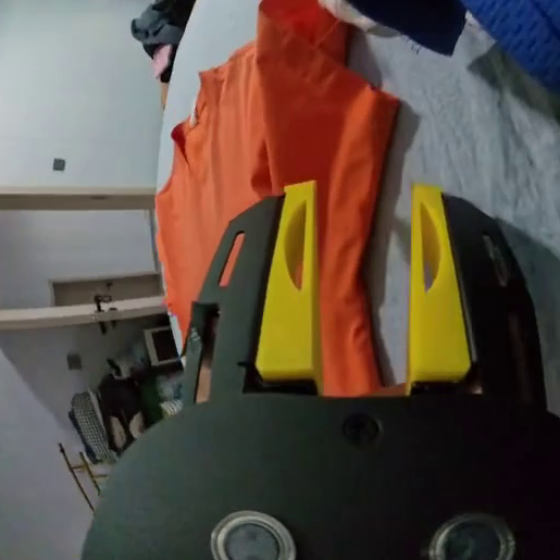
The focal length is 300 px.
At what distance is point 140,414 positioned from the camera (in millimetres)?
2130

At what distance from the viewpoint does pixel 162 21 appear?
6.233ft

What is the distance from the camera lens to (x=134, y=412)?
2.11 m

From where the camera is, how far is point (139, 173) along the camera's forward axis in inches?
117.78

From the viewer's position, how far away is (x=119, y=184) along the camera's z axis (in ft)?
9.48

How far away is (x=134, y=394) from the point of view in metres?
2.13

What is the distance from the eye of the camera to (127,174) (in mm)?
2930

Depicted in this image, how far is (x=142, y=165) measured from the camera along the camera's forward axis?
300.9 cm

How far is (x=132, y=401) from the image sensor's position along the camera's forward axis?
211.7cm
